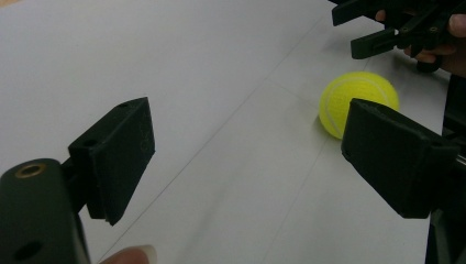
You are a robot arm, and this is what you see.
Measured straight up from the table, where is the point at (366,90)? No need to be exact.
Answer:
Its height is 0.06 metres.
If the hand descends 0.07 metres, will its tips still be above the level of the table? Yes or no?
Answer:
Yes.
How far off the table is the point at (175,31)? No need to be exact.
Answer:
Its height is 0.00 metres.
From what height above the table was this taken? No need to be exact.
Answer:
It's 0.19 metres up.
